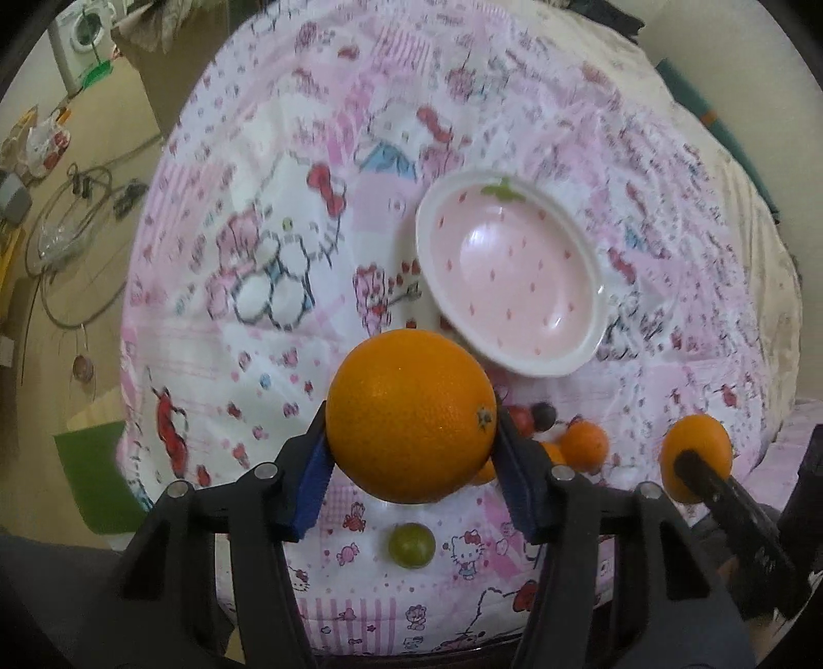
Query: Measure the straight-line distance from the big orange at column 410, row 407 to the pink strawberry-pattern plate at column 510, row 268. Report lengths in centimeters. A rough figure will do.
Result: 22cm
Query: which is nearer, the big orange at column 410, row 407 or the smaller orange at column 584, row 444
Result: the big orange
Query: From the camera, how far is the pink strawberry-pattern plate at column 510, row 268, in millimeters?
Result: 275mm
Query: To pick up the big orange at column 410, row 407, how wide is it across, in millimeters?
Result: 54mm
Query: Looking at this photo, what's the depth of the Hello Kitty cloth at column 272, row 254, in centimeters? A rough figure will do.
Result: 19cm
